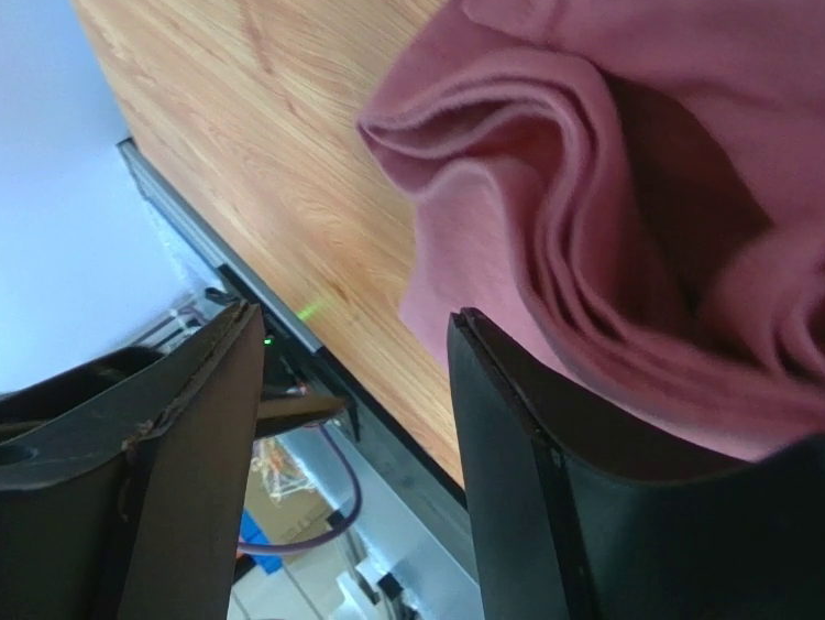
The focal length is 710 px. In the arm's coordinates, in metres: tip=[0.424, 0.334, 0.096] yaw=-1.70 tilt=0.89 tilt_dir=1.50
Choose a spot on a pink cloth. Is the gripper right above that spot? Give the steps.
Pink cloth: pixel (712, 122)
Where the gripper would land: (493, 202)
Offset right in the image ≈ 0.027 m
Offset up in the image ≈ 0.029 m
Image right, in the arm's axes = (cos(yaw), sin(yaw)) = (cos(-1.70), sin(-1.70)) = (-0.129, -0.992)
Image up, in the arm's axes = (-sin(yaw), cos(yaw)) = (0.992, -0.129)
Move = offset right · image right + offset up · image up = 0.027 · (-0.129, -0.992) + 0.029 · (0.992, -0.129) = (0.025, -0.031) m
Target = tip + move = (0.424, 0.334) + (0.025, -0.031) = (0.449, 0.303) m
Distance to move = √(0.025² + (-0.031)²) = 0.040 m
Lined up (within 0.02 m)? 0.040 ≥ 0.02, so no
